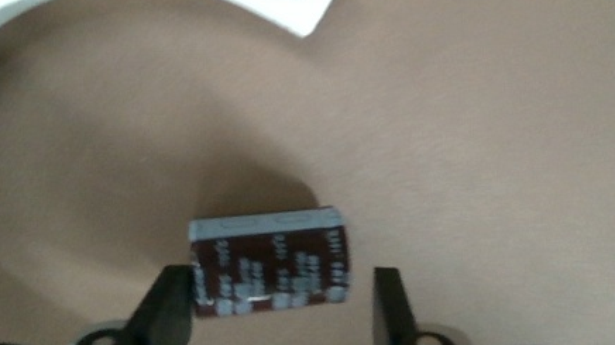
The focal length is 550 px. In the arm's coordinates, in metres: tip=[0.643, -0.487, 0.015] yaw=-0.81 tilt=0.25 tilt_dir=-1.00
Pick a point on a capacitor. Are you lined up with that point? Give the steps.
Capacitor: at (270, 264)
Where the gripper would land: (271, 292)
Gap right in the picture ≈ -0.005 m
Gap up in the picture ≈ 0.023 m
Picture right, in the arm's axes = (cos(yaw), sin(yaw)) = (cos(-0.81), sin(-0.81)) = (0.689, -0.724)
Picture up, in the arm's axes = (-sin(yaw), cos(yaw)) = (0.724, 0.689)
Move = gap right × picture right + gap up × picture up = -0.005 × (0.689, -0.724) + 0.023 × (0.724, 0.689) = (0.013, 0.019) m
Target = tip + move = (0.643, -0.487) + (0.013, 0.019) = (0.656, -0.468) m
Distance to move = √(0.013² + 0.019²) = 0.023 m
Lined up (within 0.02 m)? 0.023 ≥ 0.02, so no
